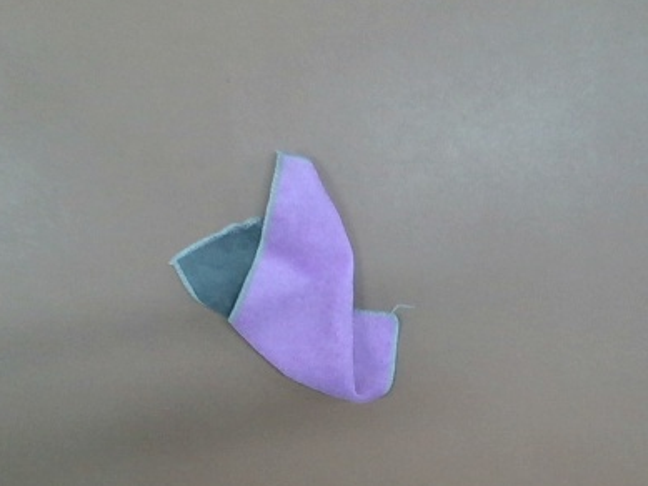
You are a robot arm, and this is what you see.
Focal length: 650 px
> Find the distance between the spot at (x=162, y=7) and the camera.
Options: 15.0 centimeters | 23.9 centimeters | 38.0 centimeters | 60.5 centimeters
60.5 centimeters
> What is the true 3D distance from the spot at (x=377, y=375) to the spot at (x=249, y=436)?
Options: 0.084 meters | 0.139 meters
0.139 meters
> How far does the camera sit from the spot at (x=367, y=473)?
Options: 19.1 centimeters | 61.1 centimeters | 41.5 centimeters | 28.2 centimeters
61.1 centimeters
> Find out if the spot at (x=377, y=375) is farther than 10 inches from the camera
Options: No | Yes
Yes
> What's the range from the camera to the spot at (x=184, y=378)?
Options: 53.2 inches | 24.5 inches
24.5 inches
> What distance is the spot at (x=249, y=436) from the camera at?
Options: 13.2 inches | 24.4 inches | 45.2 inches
24.4 inches
